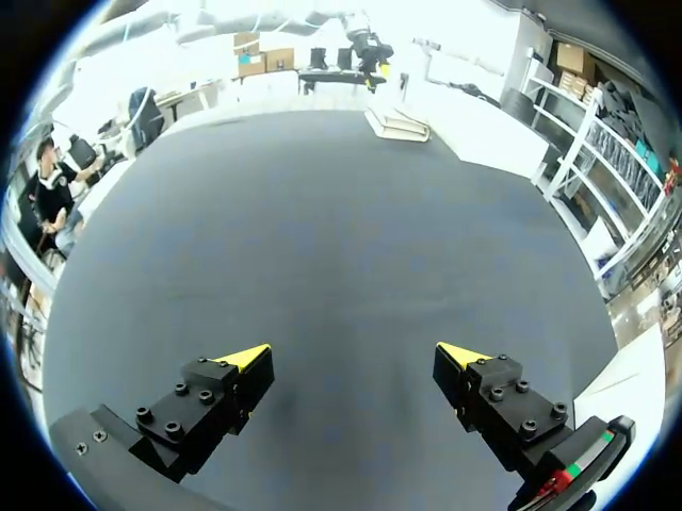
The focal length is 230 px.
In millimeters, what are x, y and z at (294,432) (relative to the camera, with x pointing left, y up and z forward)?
(50, -147, 151)

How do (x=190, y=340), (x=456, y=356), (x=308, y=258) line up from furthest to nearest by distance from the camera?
(x=308, y=258) > (x=190, y=340) > (x=456, y=356)

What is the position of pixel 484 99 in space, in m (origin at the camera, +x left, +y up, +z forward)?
(-1.024, 1.274, 1.168)

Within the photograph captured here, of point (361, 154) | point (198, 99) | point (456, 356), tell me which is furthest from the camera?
point (198, 99)

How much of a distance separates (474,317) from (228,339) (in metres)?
0.271

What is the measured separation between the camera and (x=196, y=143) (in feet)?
1.451

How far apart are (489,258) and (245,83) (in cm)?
262.1

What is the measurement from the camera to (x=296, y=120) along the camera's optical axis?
520mm

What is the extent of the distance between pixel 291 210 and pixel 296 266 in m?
0.097

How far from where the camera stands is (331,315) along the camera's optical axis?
22.2 centimetres

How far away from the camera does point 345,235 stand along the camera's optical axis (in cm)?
28.5

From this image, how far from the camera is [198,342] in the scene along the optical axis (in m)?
0.184

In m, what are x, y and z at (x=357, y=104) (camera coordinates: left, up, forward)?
(-0.020, 0.568, 0.660)

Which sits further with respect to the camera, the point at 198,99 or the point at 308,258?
the point at 198,99

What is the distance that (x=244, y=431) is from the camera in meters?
0.143

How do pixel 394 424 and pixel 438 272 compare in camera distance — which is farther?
pixel 438 272

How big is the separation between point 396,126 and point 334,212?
1.119ft

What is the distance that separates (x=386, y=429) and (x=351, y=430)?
0.104 ft

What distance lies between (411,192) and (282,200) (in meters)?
0.209

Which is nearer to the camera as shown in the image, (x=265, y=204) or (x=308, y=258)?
(x=308, y=258)

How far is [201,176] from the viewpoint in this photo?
1.136 ft

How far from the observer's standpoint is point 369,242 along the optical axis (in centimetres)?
28.2

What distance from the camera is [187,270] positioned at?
22.9cm
